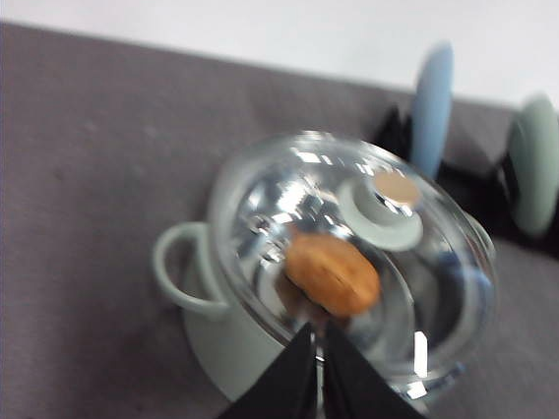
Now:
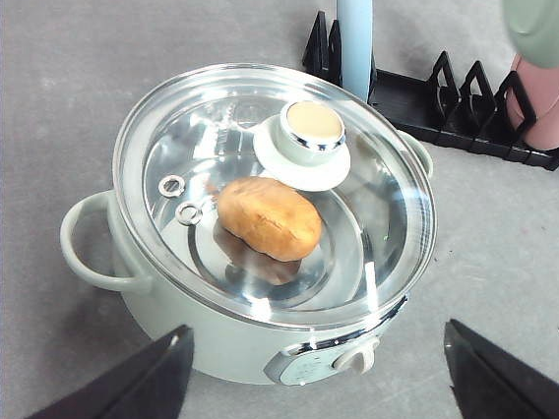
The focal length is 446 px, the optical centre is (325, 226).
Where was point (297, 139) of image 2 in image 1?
[378, 198]
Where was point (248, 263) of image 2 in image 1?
[301, 312]
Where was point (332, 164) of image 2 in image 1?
[404, 227]
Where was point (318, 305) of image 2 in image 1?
hidden
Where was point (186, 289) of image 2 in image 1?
[259, 318]
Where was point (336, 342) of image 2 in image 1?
hidden
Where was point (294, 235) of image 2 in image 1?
[355, 291]
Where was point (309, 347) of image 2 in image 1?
hidden
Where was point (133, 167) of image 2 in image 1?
[227, 205]
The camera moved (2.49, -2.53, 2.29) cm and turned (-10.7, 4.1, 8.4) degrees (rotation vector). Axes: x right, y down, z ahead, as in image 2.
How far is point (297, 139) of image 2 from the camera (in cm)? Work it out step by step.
Match in image 1: (378, 198)
Lens distortion: small
Without the rotation = (378, 198) rotated by (10.7, -4.1, -8.4) degrees = (336, 108)
Disparity in x = 336 − 297 = 39 px
Pixels from centre = 336 − 325 = 11 px
Depth = (focal length × move right − pixels from centre × move ahead) ÷ disparity = (446 × 2.49 − 11 × 2.29) ÷ 39 = (1110.54 − 25.19) ÷ 39 = 1085.35 ÷ 39 = 27.8 cm
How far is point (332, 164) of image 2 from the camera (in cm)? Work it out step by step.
Match in image 1: (404, 227)
Lens distortion: small
Without the rotation = (404, 227) rotated by (10.7, -4.1, -8.4) degrees = (366, 134)
Disparity in x = 366 − 332 = 34 px
Pixels from centre = 366 − 325 = 41 px
Depth = (focal length × move right − pixels from centre × move ahead) ÷ disparity = (446 × 2.49 − 41 × 2.29) ÷ 34 = (1110.54 − 93.89) ÷ 34 = 1016.65 ÷ 34 = 29.9 cm
